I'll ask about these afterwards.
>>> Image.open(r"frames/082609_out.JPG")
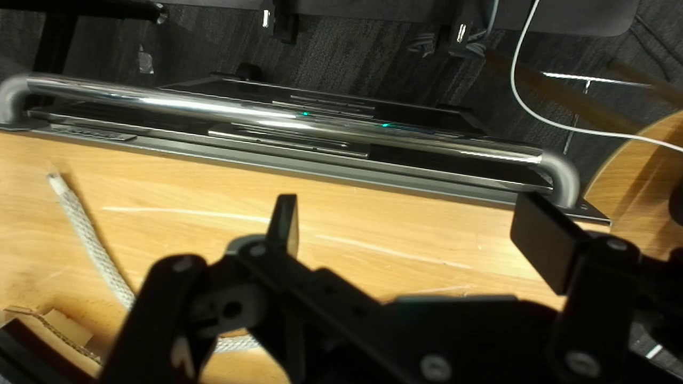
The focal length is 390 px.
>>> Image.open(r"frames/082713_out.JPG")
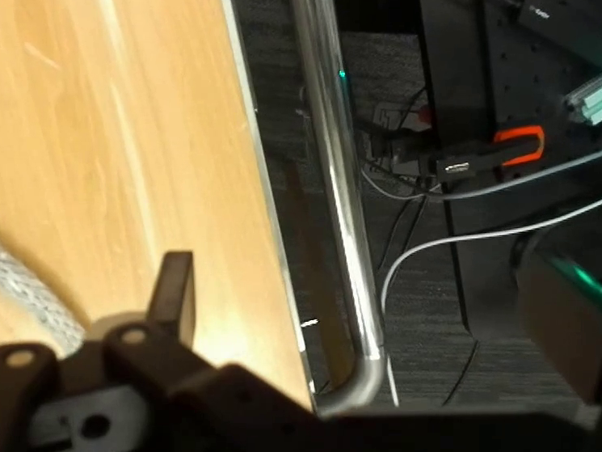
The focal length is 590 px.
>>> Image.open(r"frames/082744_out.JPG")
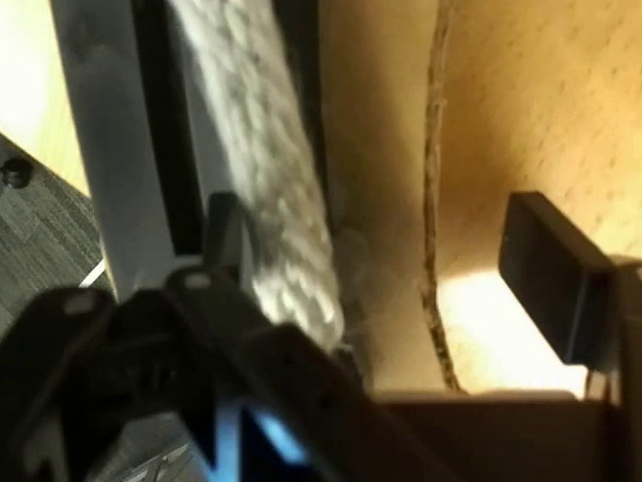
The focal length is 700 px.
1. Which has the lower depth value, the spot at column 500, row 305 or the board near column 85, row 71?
The board near column 85, row 71
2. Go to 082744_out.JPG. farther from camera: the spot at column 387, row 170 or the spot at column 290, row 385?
The spot at column 387, row 170
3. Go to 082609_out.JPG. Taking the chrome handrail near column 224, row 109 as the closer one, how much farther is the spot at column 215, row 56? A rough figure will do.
78 centimetres
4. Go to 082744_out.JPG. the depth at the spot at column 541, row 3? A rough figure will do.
19 centimetres
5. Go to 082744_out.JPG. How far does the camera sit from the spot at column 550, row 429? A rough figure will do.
9 centimetres
